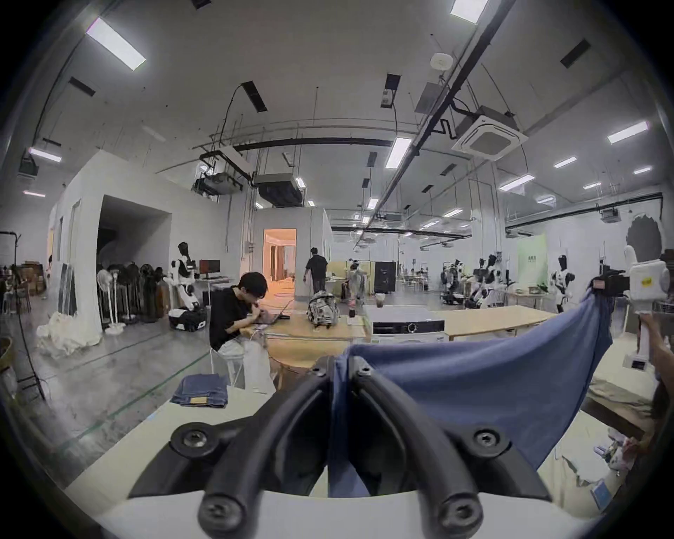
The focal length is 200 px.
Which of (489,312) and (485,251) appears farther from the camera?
(485,251)

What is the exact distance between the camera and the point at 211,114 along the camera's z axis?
12.161 feet

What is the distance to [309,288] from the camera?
20.620 ft

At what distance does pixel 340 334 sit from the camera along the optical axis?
1461 mm

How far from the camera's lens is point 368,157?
6.590 metres

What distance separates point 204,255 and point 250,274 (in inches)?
175.29

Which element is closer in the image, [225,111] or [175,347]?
[175,347]

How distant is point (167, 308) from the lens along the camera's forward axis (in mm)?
3379

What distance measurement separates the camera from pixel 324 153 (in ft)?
21.178

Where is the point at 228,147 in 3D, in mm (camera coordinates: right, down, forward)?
(-2091, -2346, 3004)

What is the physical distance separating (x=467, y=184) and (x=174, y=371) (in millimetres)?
9244

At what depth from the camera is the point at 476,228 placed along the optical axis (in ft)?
18.846

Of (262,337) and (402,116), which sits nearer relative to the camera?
(262,337)

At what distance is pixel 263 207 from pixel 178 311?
4724 mm

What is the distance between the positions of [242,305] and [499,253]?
726.3cm

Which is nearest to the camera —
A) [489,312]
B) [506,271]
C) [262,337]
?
[262,337]

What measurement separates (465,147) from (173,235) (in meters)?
6.282

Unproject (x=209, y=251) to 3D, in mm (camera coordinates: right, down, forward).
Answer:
(-3666, -528, 4994)

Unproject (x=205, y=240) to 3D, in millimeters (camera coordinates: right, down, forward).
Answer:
(-3698, -841, 4800)

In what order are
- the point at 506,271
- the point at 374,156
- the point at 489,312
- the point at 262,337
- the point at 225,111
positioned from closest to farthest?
the point at 262,337 < the point at 489,312 < the point at 225,111 < the point at 506,271 < the point at 374,156

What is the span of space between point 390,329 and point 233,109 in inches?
242.81

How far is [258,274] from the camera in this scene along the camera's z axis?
1517 millimetres

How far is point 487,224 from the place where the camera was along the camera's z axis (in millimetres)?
5412
